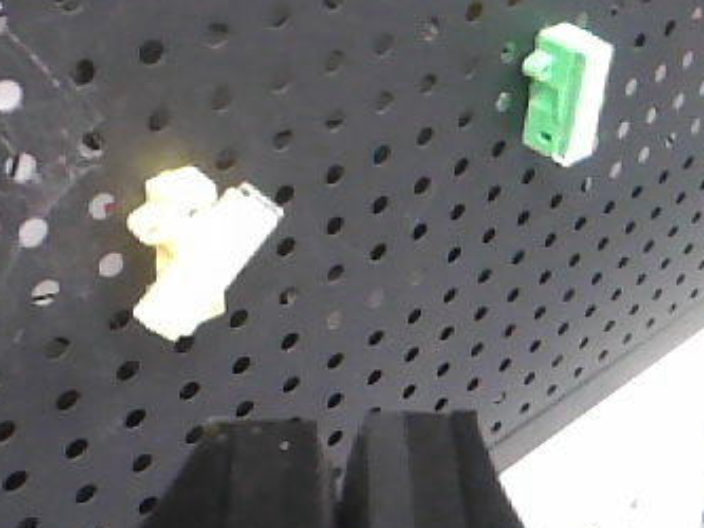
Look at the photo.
Query: What's the camera's distance to point x=157, y=36? Round it.
Result: About 22cm
Query: For point x=599, y=201 and point x=337, y=338, whose distance to the camera is larger?
Result: Point x=599, y=201
Query: Between point x=113, y=193 and point x=337, y=338, how far is it? Round it.
Result: About 9cm
Query: How far away does point x=567, y=453 sit from the point where this was shot? Round it.
Result: About 43cm
Query: What's the distance to point x=436, y=400 from the camera position? Round it.
Result: About 35cm
Query: Tell me how far into the scene point x=214, y=355 sits, measured from the camera. Round it.
Result: About 27cm
